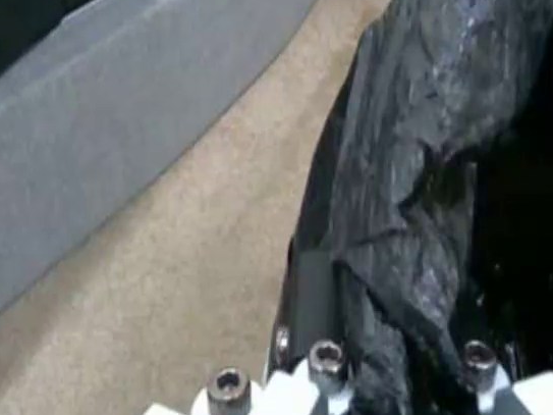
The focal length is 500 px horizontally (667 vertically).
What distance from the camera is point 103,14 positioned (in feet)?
1.75

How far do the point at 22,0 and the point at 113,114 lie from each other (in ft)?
0.43

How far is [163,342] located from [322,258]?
45.6 centimetres

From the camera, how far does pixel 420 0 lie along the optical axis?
0.12m

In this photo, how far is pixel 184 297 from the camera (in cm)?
57.4

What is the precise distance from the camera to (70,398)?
1.672 ft

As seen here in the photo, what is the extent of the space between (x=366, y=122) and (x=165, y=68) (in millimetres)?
511

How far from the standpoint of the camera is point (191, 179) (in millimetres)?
668

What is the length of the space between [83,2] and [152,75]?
0.09 metres

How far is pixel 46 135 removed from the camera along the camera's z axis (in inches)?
19.98

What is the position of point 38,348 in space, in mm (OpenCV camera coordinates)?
(-246, 110, 536)

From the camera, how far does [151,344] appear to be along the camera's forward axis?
54.3cm

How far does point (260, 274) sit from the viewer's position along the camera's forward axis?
0.59 m

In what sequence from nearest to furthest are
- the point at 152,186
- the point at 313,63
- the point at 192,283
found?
the point at 192,283 < the point at 152,186 < the point at 313,63

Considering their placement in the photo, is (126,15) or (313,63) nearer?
(126,15)

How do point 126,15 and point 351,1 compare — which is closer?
point 126,15

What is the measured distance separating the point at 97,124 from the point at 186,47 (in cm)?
13.0

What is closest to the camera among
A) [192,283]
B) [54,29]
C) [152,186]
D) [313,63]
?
[54,29]

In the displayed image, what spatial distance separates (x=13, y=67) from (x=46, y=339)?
0.21 m

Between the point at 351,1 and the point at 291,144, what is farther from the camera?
the point at 351,1

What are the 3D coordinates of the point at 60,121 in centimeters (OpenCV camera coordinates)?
(-21.1, -6.3, 51.7)

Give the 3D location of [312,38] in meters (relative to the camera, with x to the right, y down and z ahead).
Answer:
(0.063, -0.210, 0.837)

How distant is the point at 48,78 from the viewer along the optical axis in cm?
48.8
